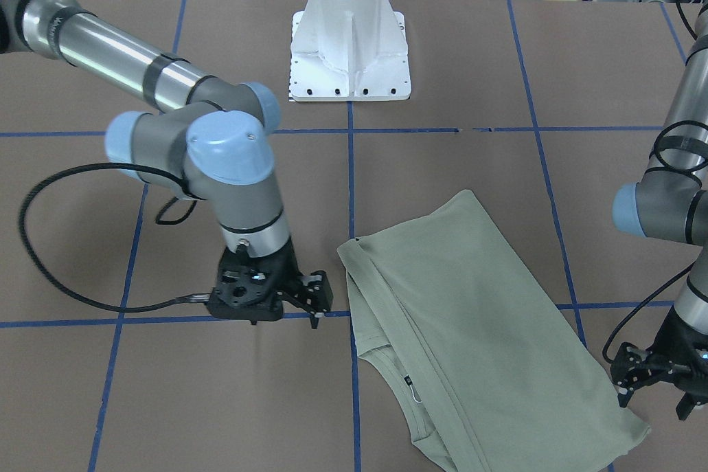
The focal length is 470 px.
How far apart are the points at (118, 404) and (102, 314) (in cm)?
15.7
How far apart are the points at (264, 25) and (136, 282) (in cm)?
67.2
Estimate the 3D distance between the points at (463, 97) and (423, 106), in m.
0.100
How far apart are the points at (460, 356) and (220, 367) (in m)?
0.401
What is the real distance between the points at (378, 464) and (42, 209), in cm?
76.8
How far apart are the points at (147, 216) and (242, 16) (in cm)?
55.3
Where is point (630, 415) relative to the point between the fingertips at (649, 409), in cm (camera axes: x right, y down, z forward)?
2.1, 4.0, 9.1
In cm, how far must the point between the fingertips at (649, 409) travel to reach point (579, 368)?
12.7
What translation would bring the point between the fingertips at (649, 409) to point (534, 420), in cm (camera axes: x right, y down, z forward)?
-13.7, 4.6, 8.4
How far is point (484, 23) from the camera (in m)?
1.148
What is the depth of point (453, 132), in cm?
101.1
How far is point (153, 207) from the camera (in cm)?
89.2
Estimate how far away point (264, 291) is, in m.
0.523
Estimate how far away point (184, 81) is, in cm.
60.8
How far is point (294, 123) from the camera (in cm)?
100.5
